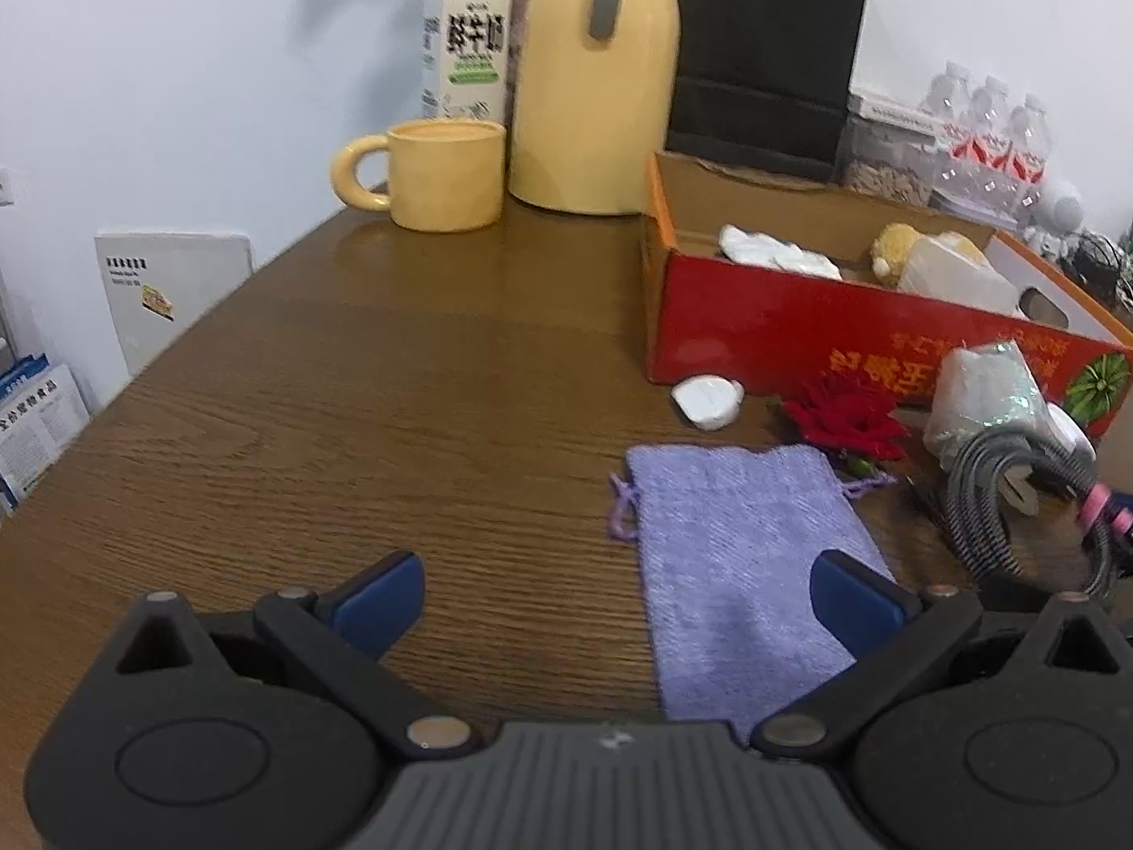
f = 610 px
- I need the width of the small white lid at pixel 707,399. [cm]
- About 3.3 cm, judging by the image.
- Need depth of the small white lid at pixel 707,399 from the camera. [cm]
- Approximately 27.5 cm.
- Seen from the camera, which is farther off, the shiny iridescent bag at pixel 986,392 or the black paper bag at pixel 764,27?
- The black paper bag is deeper.
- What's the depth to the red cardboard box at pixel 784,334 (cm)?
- About 27.8 cm.
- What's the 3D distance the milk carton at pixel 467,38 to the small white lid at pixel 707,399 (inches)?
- About 17.9 in.
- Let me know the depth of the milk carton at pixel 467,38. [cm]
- Approximately 49.5 cm.
